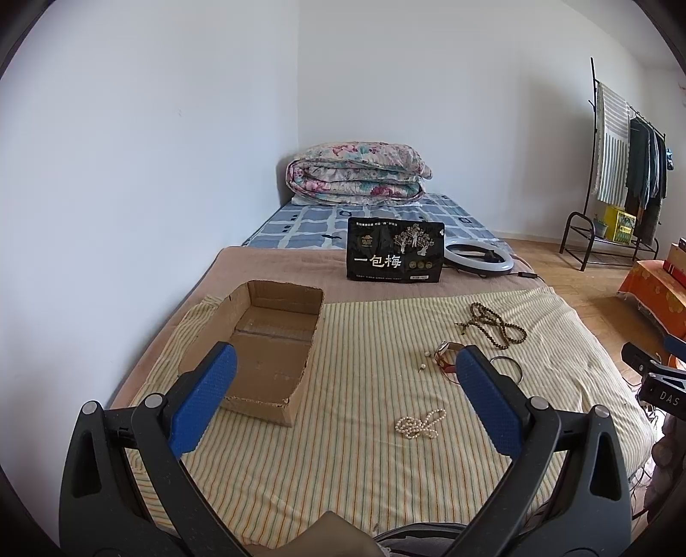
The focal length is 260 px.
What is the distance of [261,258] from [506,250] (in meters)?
0.844

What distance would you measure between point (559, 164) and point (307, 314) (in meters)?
2.310

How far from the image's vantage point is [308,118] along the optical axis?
5.069 ft

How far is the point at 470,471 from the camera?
0.228m

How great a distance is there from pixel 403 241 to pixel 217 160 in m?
0.579

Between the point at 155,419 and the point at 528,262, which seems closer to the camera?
the point at 155,419

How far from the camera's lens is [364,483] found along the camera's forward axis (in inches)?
9.14

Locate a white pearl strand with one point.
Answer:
(419, 424)

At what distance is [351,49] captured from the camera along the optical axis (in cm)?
128.9

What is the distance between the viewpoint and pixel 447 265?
710 mm

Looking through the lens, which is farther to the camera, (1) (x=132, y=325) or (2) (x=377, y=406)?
(1) (x=132, y=325)

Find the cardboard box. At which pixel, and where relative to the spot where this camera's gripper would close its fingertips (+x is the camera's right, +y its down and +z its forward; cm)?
(266, 342), offset (-13.6, 9.1, 30.3)

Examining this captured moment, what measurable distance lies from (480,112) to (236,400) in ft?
6.676

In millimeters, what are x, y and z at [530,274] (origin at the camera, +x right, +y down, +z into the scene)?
(556, 12, 647)

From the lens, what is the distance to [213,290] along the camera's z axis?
58.2 cm

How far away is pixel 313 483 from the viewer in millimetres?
232

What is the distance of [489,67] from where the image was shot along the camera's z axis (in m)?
1.245

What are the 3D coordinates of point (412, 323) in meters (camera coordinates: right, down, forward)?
(0.133, 0.103, 0.496)

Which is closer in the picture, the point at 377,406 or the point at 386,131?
the point at 377,406
